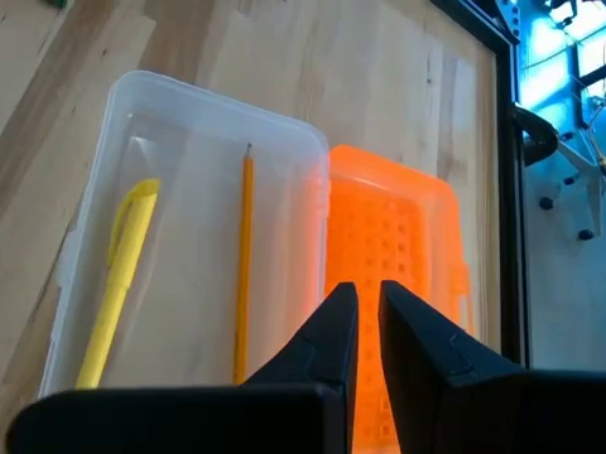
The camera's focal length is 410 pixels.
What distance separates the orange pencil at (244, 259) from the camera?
In camera coordinates, the orange pencil at (244, 259) has a depth of 26.3 cm.
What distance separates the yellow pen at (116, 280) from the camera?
In camera coordinates, the yellow pen at (116, 280) has a depth of 22.1 cm.
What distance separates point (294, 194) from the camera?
In camera coordinates, point (294, 194) has a depth of 28.8 cm.
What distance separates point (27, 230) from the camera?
In camera coordinates, point (27, 230) has a depth of 21.3 cm.
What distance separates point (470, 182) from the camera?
In camera coordinates, point (470, 182) has a depth of 41.5 cm.
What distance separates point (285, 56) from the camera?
In camera coordinates, point (285, 56) has a depth of 33.0 cm.
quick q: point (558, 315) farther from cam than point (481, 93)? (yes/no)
yes
